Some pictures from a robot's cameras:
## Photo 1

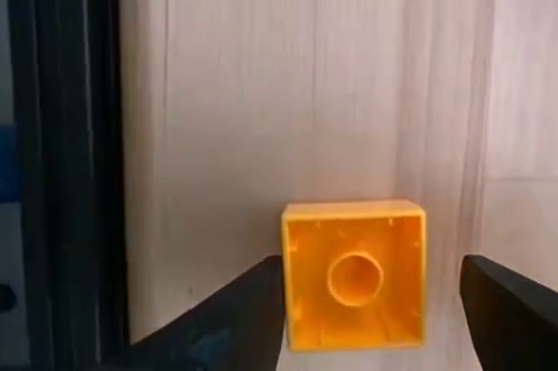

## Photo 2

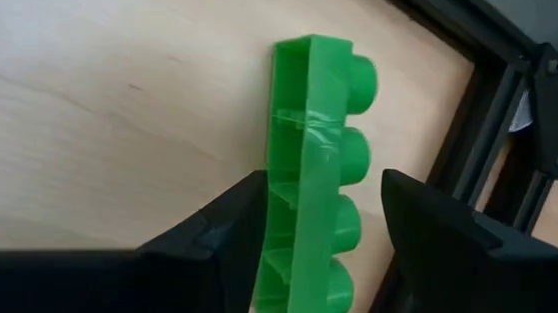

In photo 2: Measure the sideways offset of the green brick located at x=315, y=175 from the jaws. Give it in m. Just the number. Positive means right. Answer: -0.003
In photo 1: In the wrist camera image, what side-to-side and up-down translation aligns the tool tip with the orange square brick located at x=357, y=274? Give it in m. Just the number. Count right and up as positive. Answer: [-0.006, 0.005]
